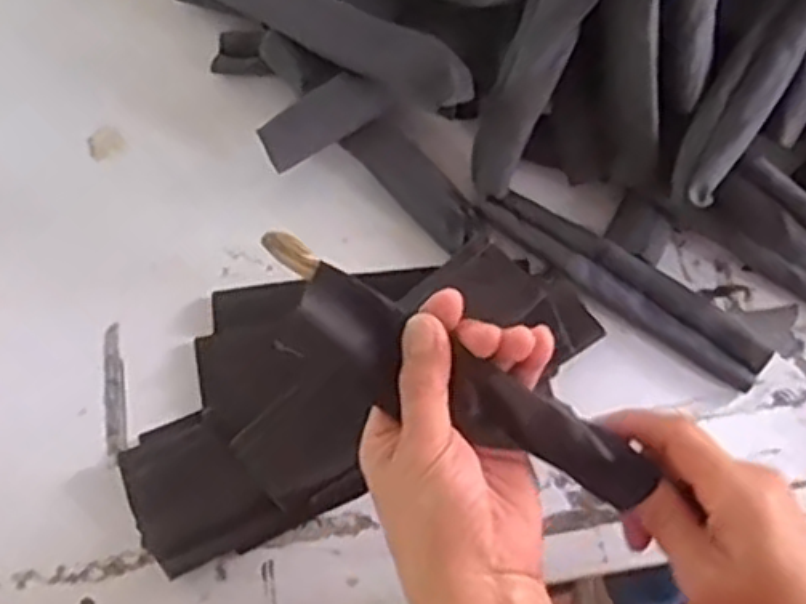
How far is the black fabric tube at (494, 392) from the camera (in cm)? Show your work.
Edges: (300, 302), (637, 506)
Actual span ≈ 17.8 cm
Apparent span = √((637 − 300)² + (506 − 302)²) = 394 px
Focal length ≈ 920 px
Distance from the camera = focal length × actual span / apparent span = 920 × 17.8 / 394 = 41.6 cm
